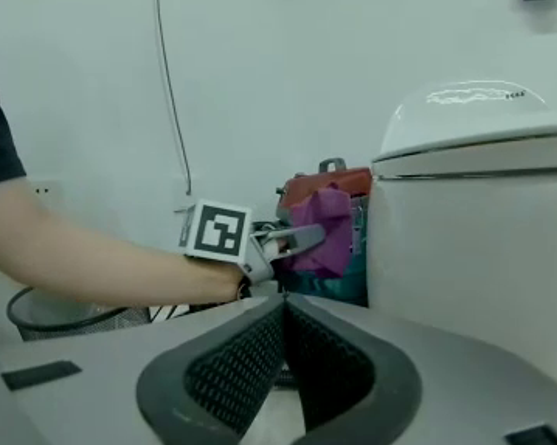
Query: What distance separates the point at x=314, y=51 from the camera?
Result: 88.6 centimeters
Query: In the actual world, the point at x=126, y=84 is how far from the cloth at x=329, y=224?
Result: 57.9 centimeters
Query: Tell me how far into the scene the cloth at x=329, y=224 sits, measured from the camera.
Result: 34.6 centimeters
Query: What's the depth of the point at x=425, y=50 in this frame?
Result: 63.3 centimeters
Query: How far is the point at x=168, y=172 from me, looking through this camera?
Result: 58.3 centimeters
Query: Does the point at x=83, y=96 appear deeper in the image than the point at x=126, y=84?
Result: no
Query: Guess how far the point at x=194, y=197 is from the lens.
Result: 65.1 centimeters
